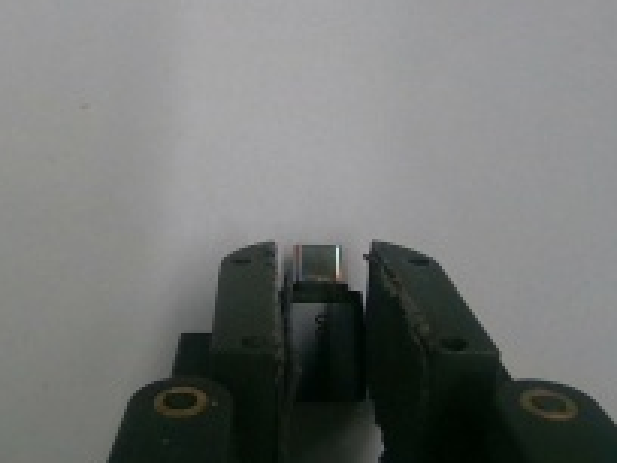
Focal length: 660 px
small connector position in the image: (x=316, y=264)
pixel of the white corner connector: Can't see any white corner connector
